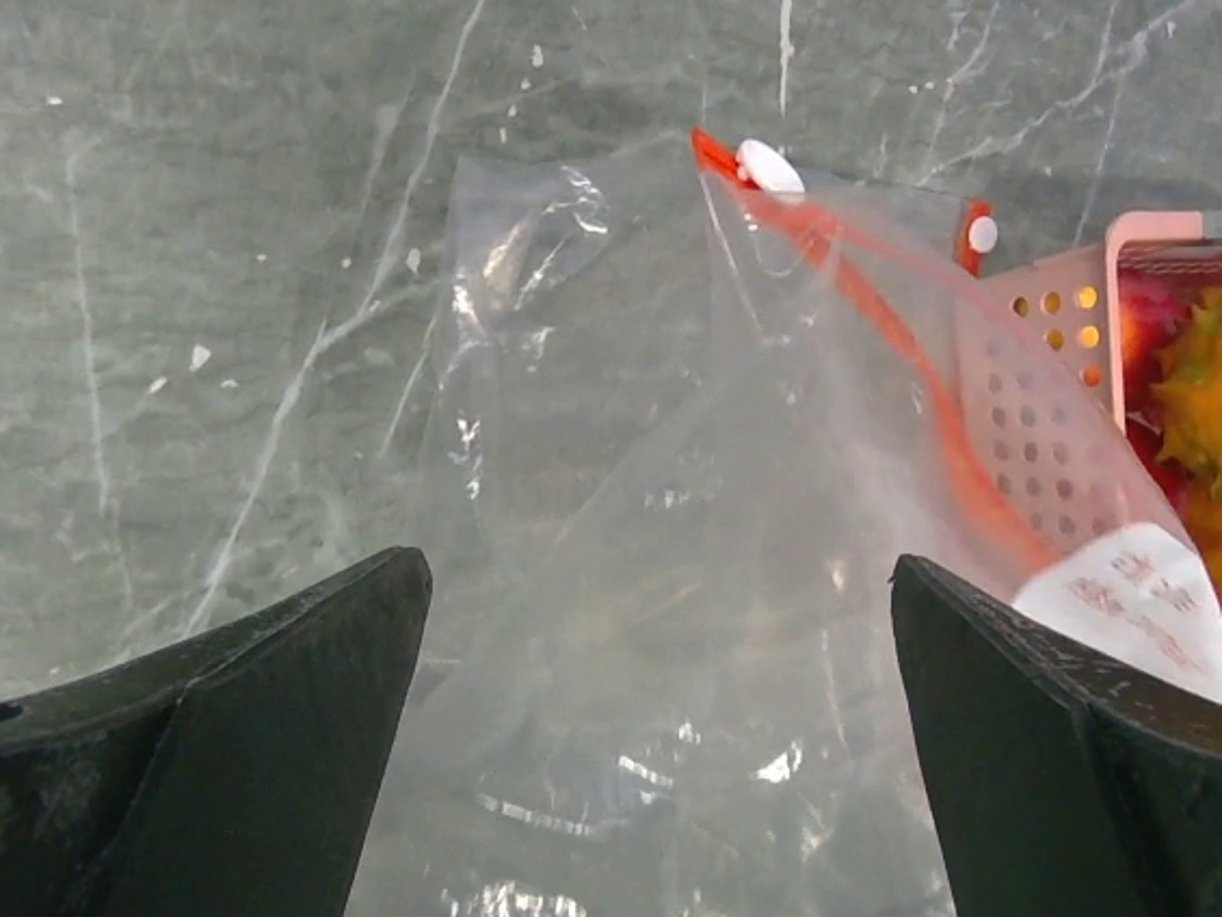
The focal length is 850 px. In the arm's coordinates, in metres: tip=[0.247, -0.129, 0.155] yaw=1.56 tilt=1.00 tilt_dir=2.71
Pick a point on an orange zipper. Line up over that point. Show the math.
Orange zipper: at (887, 314)
Going straight down, the gripper lands at: (461, 533)
Gap right in the image ≈ 0.171 m
Gap up in the image ≈ 0.084 m
Image right, in the arm's axes = (cos(yaw), sin(yaw)) = (cos(1.56), sin(1.56)) = (0.011, 1.000)
Image up, in the arm's axes = (-sin(yaw), cos(yaw)) = (-1.000, 0.011)
Move = gap right × image right + gap up × image up = 0.171 × (0.011, 1.000) + 0.084 × (-1.000, 0.011) = (-0.082, 0.172) m
Goal = tip + move = (0.247, -0.129) + (-0.082, 0.172) = (0.165, 0.043) m
Length of the move = √((-0.082)² + 0.172²) = 0.191 m
Lined up before the move (within 0.02 m)? 0.191 ≥ 0.02, so no
